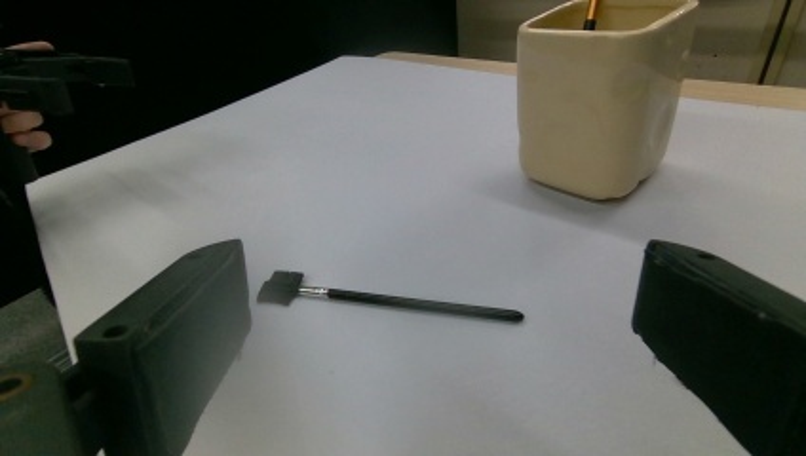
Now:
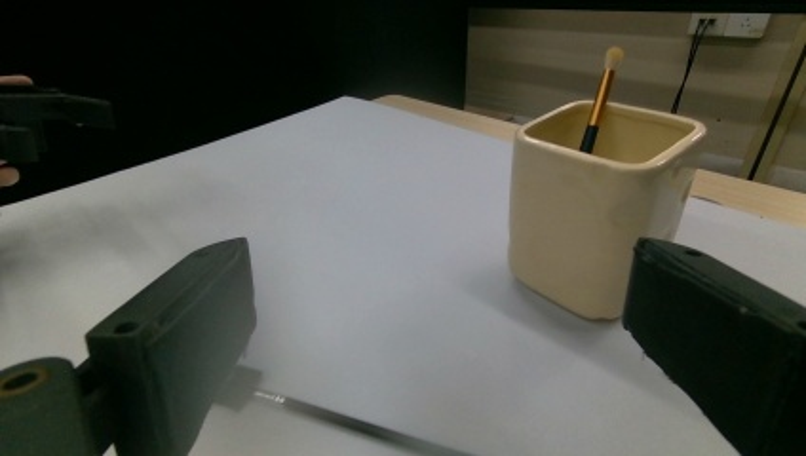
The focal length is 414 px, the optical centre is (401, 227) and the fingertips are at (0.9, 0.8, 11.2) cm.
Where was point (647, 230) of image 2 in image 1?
[646, 102]
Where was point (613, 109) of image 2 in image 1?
[608, 2]
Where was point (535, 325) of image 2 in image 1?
[549, 213]
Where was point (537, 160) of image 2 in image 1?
[541, 48]
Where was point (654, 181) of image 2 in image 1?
[651, 46]
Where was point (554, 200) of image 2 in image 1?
[560, 83]
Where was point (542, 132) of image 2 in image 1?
[545, 25]
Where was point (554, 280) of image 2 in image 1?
[564, 168]
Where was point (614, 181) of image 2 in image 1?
[615, 48]
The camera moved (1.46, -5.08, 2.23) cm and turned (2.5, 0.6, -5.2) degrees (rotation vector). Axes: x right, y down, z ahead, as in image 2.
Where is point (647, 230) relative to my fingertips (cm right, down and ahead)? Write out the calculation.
In image 1: (646, 102)
Lens distortion: small
Corrected for the turn = (646, 102) rotated by (-2.5, -0.6, 5.2) degrees = (647, 144)
Disparity in y = 144 - 230 = -86 px
Pixels from centre = 144 - 227 = -83 px
Depth = (focal length × move down - pixels from centre × move ahead) / disparity = (414 × (-5.08) - (-83) × 2.23) / (-86) = (-2103.12 - (-185.09)) / (-86) = -1918.03 / (-86) = 22.3 cm
Right of the camera ≈ 13.4 cm
Down from the camera ≈ 0.2 cm
From the fingertips = (right, down, depth) - fingertips = (13.4, 0.2, 22.3) - (0.9, 0.8, 11.2) = (12.5, -0.6, 11.1) cm
Would the fingertips close on that exact spot? no
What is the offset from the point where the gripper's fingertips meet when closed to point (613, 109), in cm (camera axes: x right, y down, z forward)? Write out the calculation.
In image 1: (608, 2)
Lens distortion: small
Corrected for the turn = (608, 2) rotated by (-2.5, -0.6, 5.2) degrees = (616, 45)
Disparity in y = 45 - 109 = -64 px
Pixels from centre = 45 - 227 = -182 px
Depth = (focal length × move down - pixels from centre × move ahead) / disparity = (414 × (-5.08) - (-182) × 2.23) / (-64) = (-2103.12 - (-405.86)) / (-64) = -1697.26 / (-64) = 26.5 cm
Right of the camera = (x - centre x) × depth / focal length = (613 - 401) × 26.5 / 414 = 13.6 cm
Down from the camera = (y - centre y) × depth / focal length = (109 - 227) × 26.5 / 414 = -7.6 cm
From the fingertips = (right, down, depth) - fingertips = (13.6, -7.6, 26.5) - (0.9, 0.8, 11.2) = (12.7, -8.4, 15.3) cm
Would the fingertips close on that exact spot? no
